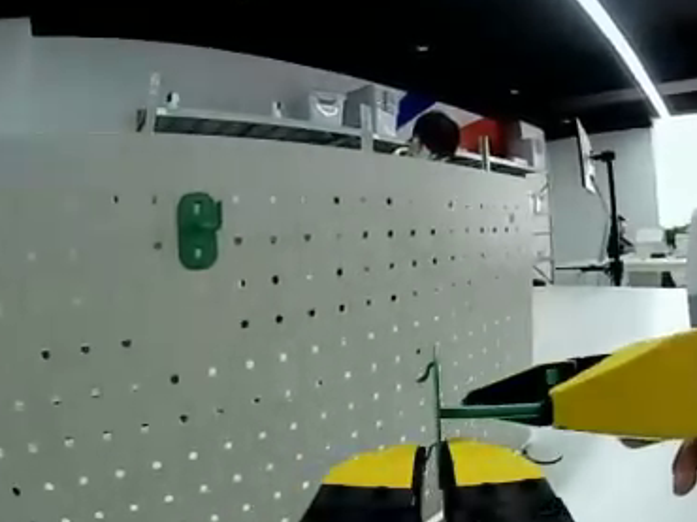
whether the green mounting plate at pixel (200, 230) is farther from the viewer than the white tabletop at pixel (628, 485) no
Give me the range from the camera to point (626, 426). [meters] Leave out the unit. 0.083
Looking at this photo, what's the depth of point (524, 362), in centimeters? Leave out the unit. 46.1
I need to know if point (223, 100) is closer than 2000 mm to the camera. no
